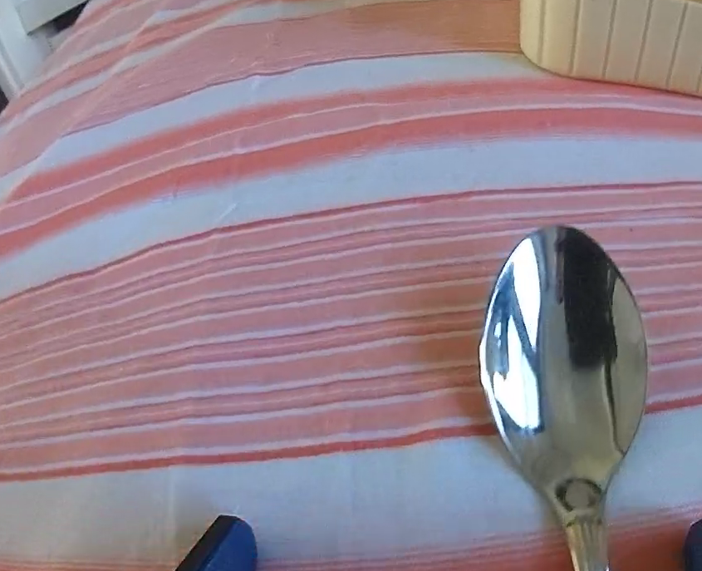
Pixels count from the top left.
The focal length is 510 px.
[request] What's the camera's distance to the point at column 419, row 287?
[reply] About 14.2 cm from the camera.
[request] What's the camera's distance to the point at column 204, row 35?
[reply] About 30.3 cm from the camera.
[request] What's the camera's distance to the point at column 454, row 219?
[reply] About 15.5 cm from the camera.
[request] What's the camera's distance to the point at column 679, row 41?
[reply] About 16.7 cm from the camera.
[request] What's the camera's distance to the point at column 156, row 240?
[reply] About 18.1 cm from the camera.
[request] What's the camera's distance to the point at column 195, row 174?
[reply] About 20.0 cm from the camera.
